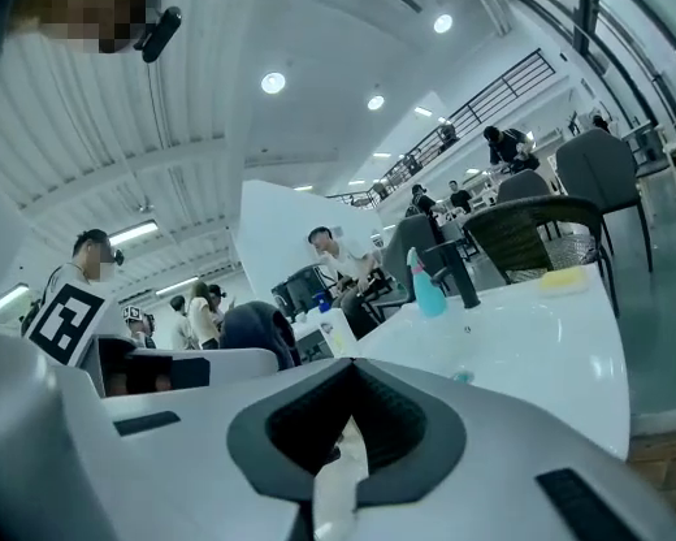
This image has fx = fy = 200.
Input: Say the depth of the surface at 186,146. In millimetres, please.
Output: Approx. 1622 mm.
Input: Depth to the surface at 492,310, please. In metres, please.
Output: Approx. 0.372 m.
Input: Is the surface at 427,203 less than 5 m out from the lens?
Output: Yep.
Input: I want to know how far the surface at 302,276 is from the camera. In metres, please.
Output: Approx. 3.029 m.
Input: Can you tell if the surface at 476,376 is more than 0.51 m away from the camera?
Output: Nope.
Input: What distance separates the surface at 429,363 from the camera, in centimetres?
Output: Approx. 34.5 cm.
